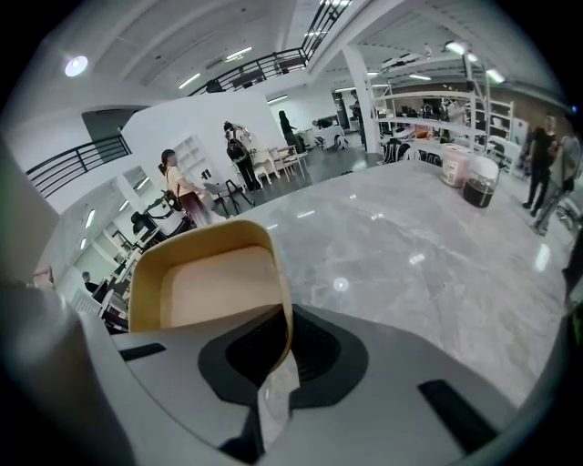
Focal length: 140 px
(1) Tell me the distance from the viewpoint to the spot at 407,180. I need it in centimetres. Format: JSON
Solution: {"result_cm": 30.4}
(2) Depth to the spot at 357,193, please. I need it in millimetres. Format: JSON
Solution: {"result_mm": 343}
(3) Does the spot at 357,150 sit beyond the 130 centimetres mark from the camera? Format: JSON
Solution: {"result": true}
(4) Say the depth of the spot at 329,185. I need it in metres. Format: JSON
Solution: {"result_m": 0.429}
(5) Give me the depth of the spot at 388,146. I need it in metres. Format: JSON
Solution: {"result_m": 1.624}
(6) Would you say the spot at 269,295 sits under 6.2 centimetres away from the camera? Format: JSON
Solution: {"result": false}
